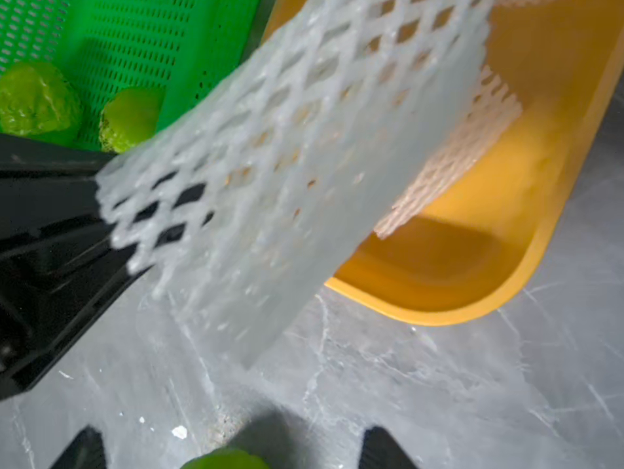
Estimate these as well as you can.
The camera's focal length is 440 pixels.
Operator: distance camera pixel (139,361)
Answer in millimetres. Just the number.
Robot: 338
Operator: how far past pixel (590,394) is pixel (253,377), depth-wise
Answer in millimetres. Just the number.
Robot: 52
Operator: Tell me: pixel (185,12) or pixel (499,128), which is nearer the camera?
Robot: pixel (499,128)
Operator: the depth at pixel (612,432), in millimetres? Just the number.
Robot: 254
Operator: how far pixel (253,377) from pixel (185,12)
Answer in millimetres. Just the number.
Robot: 274
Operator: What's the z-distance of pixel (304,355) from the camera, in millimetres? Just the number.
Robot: 300
